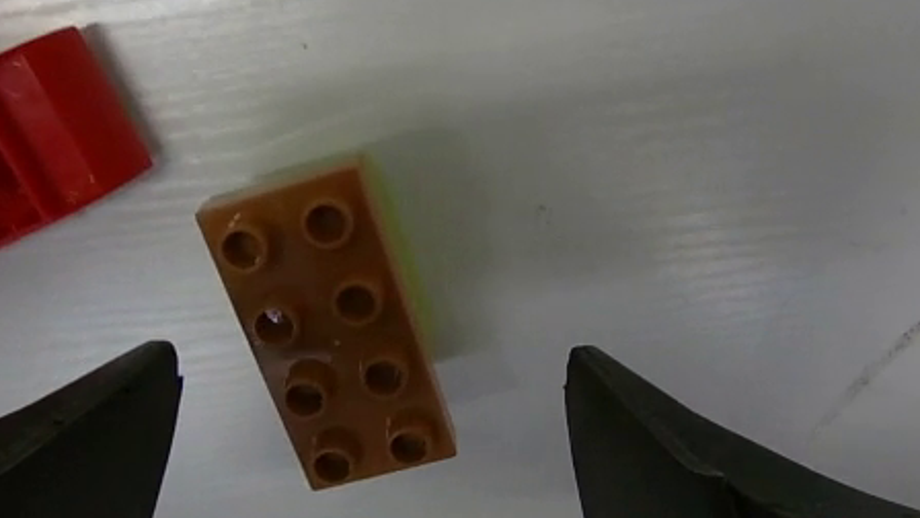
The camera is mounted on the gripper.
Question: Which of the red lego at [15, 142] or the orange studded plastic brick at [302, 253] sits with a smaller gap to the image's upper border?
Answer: the red lego

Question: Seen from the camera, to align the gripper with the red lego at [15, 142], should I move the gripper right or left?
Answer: left

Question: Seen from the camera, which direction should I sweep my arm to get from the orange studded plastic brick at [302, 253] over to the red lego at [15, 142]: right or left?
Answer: left

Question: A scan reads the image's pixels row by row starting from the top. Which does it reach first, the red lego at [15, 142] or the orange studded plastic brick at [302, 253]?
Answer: the red lego

